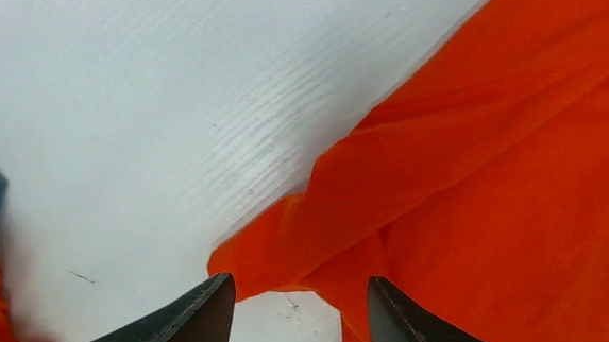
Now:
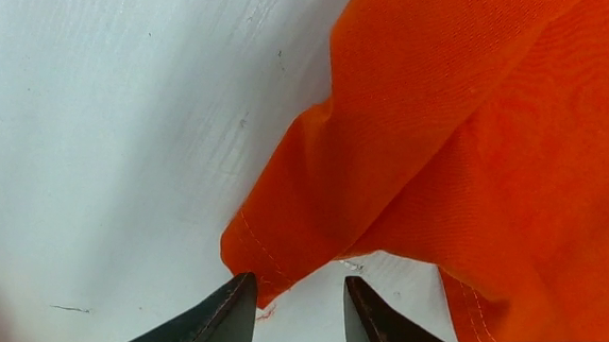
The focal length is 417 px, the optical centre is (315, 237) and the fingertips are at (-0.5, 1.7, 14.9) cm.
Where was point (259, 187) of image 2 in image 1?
[247, 228]
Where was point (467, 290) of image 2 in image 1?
[355, 339]
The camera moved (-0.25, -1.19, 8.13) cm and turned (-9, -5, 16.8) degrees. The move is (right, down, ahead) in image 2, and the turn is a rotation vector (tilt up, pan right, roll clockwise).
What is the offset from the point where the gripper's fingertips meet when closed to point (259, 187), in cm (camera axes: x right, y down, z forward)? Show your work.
In image 1: (247, 228)
Lens distortion: small
With the camera's turn undone = (247, 228) rotated by (9, 5, -16.8) degrees = (274, 178)
Parallax in x = 274 - 259 = 15 px
Pixels from centre = 274 - 315 = -41 px
Depth = (focal length * move right - pixels from centre * move ahead) / parallax = (417 * (-0.25) - (-41) * 8.13) / 15 = (-104.25 - (-333.33)) / 15 = 229.08 / 15 = 15.3 cm
Right of the camera = (x - centre x) * depth / focal length = (259 - 315) * 15.3 / 417 = -2.1 cm
Down from the camera = (y - centre y) * depth / focal length = (187 - 237) * 15.3 / 417 = -1.8 cm
Offset = (right, down, depth) - fingertips = (-2.1, -1.8, 15.3) - (-0.5, 1.7, 14.9) = (-1.6, -3.5, 0.4) cm
Would the fingertips close on that exact spot? no
